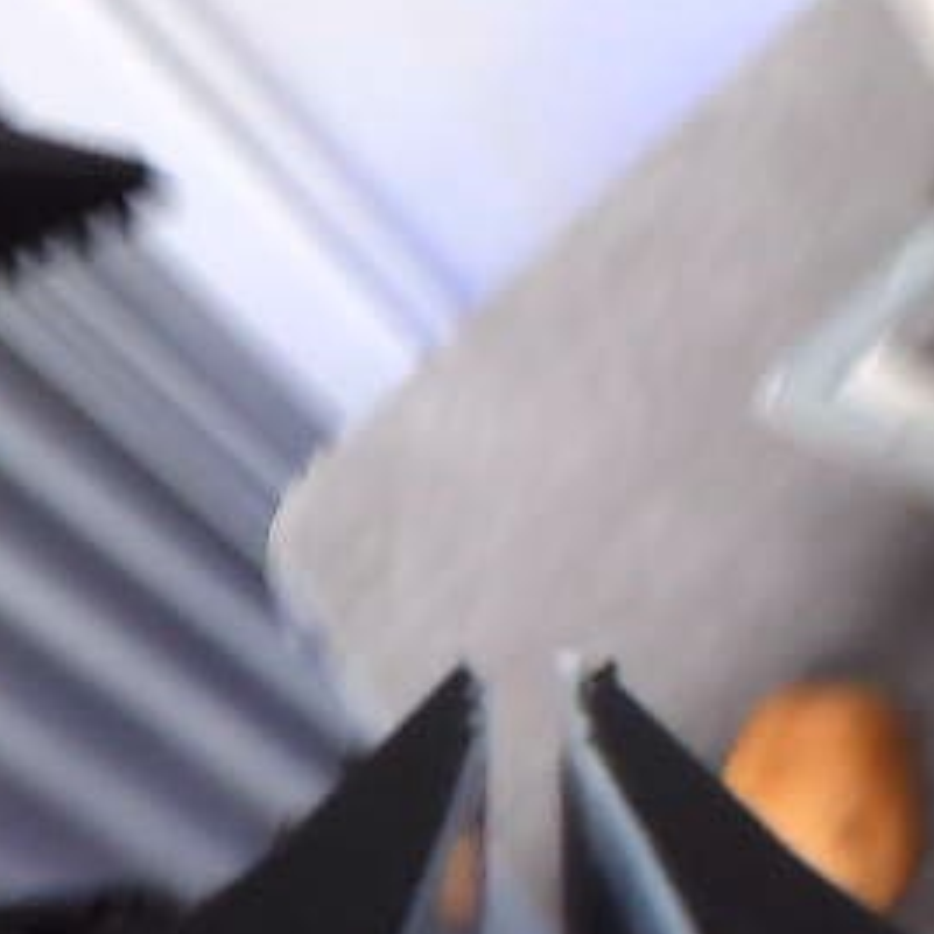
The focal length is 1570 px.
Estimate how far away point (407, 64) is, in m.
1.342
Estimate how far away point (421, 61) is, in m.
1.345
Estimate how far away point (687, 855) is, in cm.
9.6
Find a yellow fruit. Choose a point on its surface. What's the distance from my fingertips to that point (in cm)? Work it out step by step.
Where the fingertips would meet: pixel (540, 701), depth ≈ 13.4 cm
Yellow fruit: pixel (820, 767), depth ≈ 50.3 cm
Forward = object depth − fingertip depth = 50.3 − 13.4 = 36.9 cm
Right of the fingertips ≈ 8.9 cm
Down from the fingertips ≈ 9.3 cm
Distance = √(forward² + right² + down²) = √(36.9² + 8.9² + 9.3²) = 39.1 cm
